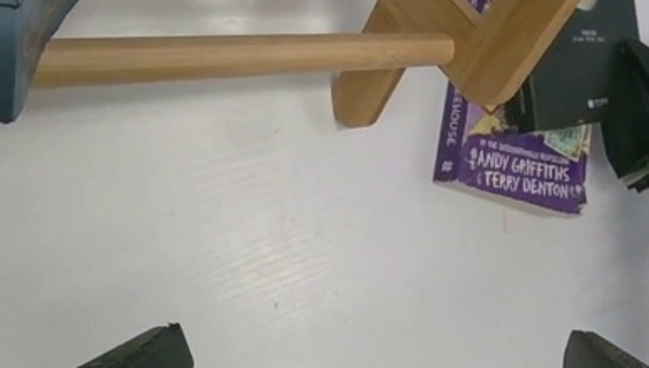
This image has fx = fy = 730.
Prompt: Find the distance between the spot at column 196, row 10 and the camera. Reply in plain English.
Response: Its depth is about 36.3 cm.

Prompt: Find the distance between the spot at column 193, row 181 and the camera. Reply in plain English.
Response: Its depth is about 36.2 cm.

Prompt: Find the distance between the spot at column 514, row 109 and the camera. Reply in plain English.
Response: Its depth is about 47.5 cm.

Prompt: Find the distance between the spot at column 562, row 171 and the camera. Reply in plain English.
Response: Its depth is about 51.4 cm.

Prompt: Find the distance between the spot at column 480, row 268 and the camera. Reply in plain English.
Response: Its depth is about 50.2 cm.

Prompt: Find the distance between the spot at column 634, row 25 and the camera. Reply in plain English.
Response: Its depth is about 54.1 cm.

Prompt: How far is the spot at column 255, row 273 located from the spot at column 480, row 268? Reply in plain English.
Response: Around 18.8 cm.

